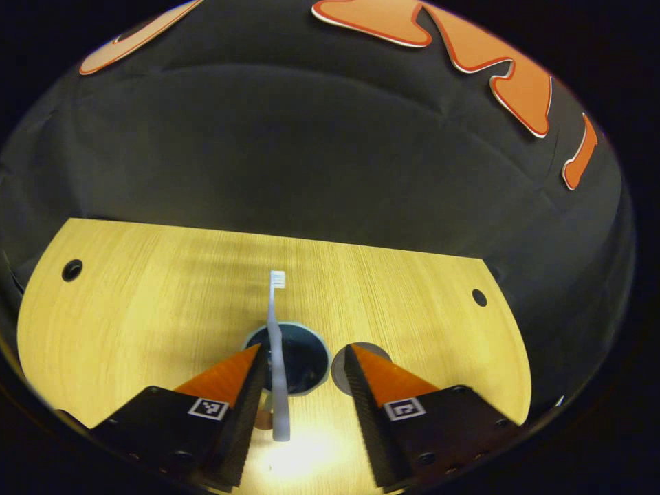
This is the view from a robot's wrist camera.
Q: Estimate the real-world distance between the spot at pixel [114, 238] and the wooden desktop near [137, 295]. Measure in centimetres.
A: I'd say 18.4cm.
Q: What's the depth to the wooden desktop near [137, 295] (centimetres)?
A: Somewhere near 24.3cm.
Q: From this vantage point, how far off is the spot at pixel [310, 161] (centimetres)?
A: I'd estimate 28.1cm.
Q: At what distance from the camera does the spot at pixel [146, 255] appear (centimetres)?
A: It's about 30.1cm away.
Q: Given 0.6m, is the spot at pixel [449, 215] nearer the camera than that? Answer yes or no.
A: Yes
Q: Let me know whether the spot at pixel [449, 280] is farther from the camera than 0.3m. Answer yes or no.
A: Yes
